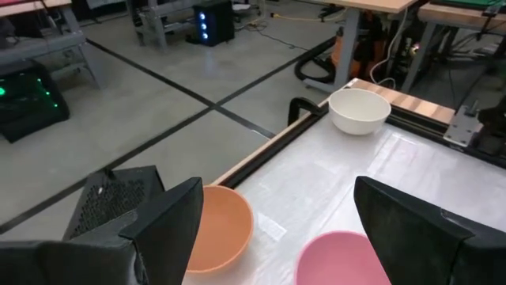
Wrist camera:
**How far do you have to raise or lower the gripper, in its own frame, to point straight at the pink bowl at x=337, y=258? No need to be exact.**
23 centimeters down

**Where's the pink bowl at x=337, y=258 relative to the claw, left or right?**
right

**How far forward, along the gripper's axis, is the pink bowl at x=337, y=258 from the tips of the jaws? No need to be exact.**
roughly 20 centimeters

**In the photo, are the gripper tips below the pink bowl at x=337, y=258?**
no

